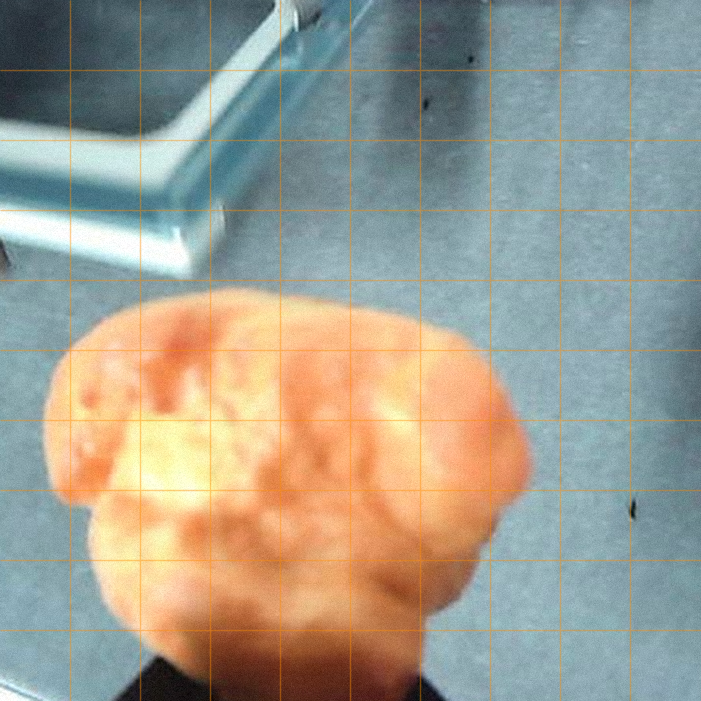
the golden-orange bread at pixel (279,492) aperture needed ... 2.0in
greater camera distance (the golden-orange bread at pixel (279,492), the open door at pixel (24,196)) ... The open door
